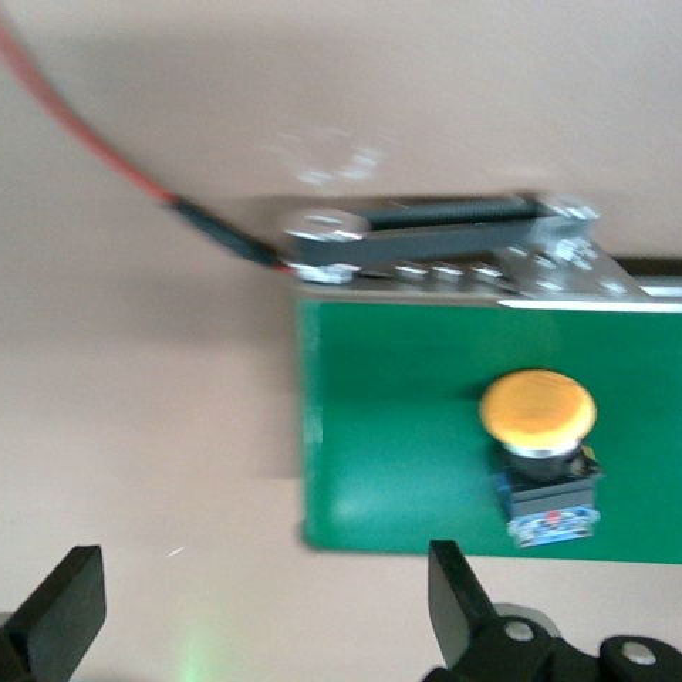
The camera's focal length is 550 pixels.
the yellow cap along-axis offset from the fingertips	5.9 centimeters
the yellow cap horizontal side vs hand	right
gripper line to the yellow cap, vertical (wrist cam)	up 3.3 centimeters
